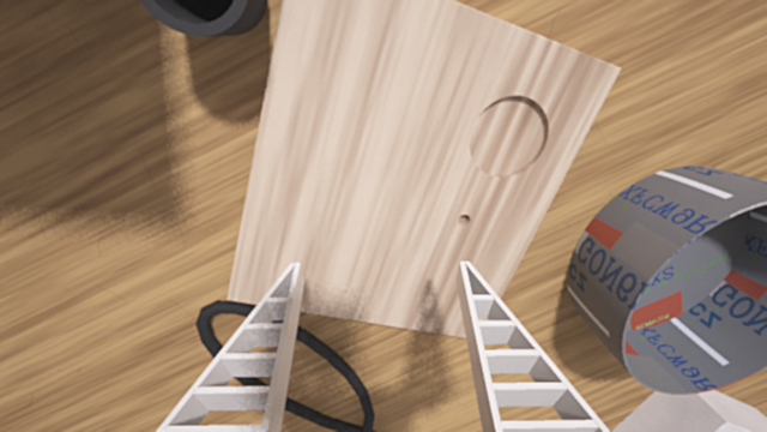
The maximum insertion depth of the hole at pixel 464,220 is 0.004 meters.
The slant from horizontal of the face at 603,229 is 86 degrees.
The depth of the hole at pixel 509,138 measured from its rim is 0.003 meters.
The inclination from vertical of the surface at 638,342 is 4 degrees.
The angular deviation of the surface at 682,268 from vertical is 90 degrees.
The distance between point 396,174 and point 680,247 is 0.119 meters.
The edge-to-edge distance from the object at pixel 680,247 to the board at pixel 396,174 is 0.032 meters.
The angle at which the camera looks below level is 64 degrees.
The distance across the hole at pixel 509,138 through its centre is 0.036 meters.
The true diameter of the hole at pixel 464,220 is 0.006 meters.
